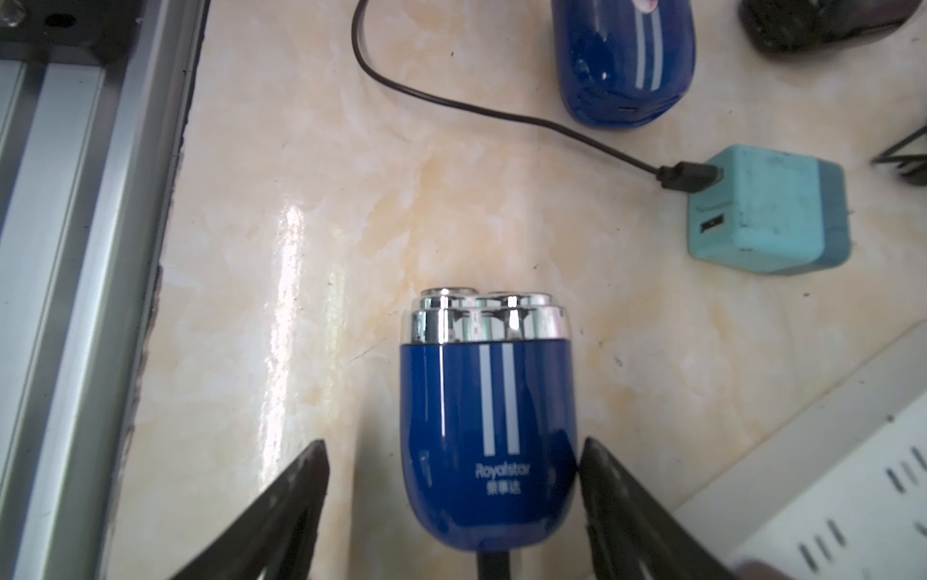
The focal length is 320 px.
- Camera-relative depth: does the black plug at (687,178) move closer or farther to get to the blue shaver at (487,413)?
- Closer.
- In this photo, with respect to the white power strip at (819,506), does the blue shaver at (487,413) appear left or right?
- Left.
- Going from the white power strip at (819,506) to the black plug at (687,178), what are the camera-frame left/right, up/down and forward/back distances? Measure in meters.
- Left by 0.032 meters, up by 0.113 meters, forward by 0.019 meters.
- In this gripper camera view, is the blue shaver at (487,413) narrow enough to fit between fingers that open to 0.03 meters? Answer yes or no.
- No.
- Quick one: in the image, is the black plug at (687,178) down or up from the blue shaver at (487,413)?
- Up.
